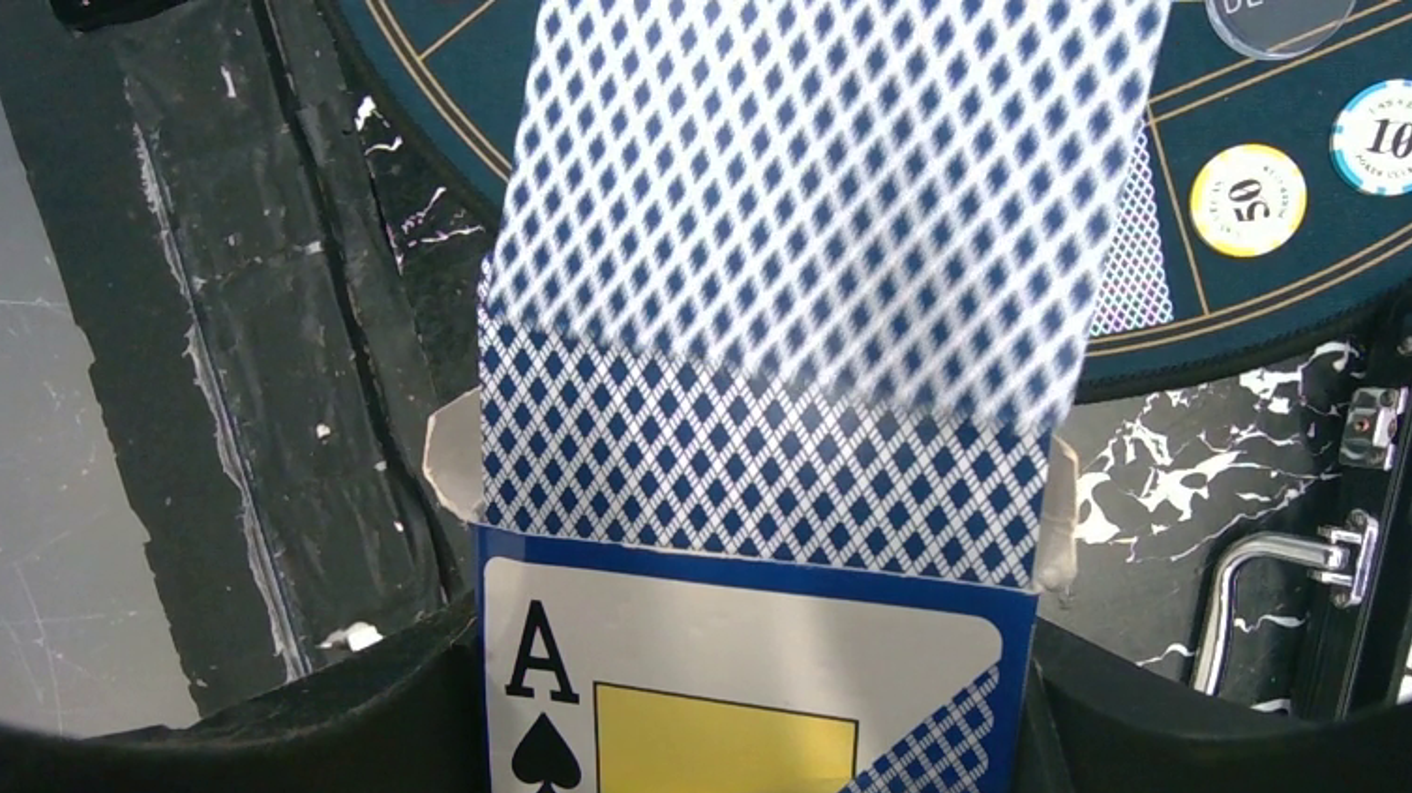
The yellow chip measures 40 millimeters across.
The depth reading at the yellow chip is 293 millimeters.
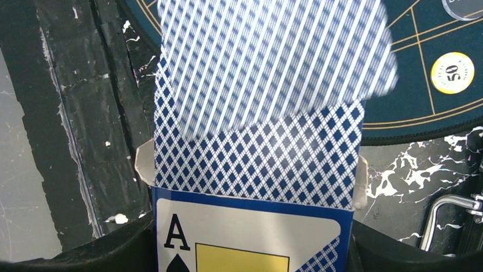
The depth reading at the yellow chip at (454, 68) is 283 millimeters.
